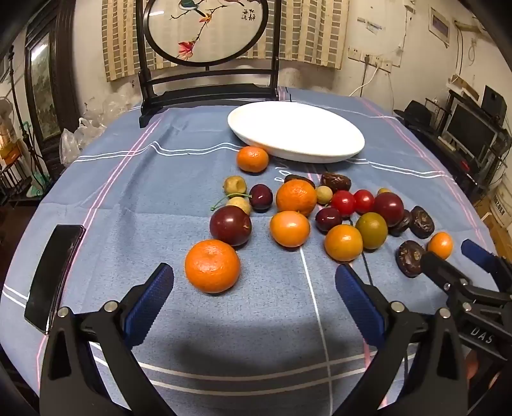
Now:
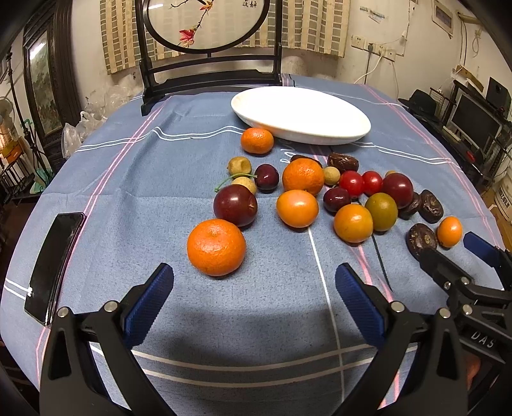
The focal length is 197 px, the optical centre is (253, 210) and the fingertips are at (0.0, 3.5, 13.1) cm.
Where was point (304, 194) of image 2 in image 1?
[296, 215]
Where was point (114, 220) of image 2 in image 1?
[114, 236]
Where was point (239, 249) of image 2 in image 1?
[234, 268]
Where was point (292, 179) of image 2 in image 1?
[286, 200]
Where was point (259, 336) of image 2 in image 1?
[253, 348]
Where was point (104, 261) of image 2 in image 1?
[105, 275]
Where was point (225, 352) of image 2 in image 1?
[221, 363]
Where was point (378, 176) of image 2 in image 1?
[370, 194]
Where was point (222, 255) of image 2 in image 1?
[218, 274]
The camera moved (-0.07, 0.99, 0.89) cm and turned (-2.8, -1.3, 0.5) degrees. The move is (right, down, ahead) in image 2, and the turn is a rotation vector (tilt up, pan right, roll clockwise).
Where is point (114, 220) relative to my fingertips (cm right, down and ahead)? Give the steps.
Match in image 1: (114, 236)
Lens distortion: too large to triangulate
Depth ≈ 17.1 cm
Right of the camera ≈ -14.8 cm
Down from the camera ≈ 1.1 cm
Offset = (right, down, depth) - fingertips = (-14.8, 1.1, 17.1) - (0.0, 3.5, 13.1) = (-14.8, -2.4, 4.0) cm
Would the fingertips close on that exact spot? no
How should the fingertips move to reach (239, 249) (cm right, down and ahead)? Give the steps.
Match in image 1: (234, 268)
Lens distortion: small
Corrected for the turn = (234, 268) rotated by (2.8, 1.3, -0.5) degrees = (239, 258)
Disparity in y = 258 - 249 = 9 px, too small to triangulate
Depth ≈ 13.8 cm
Right of the camera = (x - centre x) · depth / focal length = (239 - 253) · 13.8 / 197 = -1.0 cm
Down from the camera = (y - centre y) · depth / focal length = (249 - 210) · 13.8 / 197 = 2.7 cm
Offset = (right, down, depth) - fingertips = (-1.0, 2.7, 13.8) - (0.0, 3.5, 13.1) = (-1.0, -0.8, 0.7) cm
Would the fingertips close on that exact spot? maybe
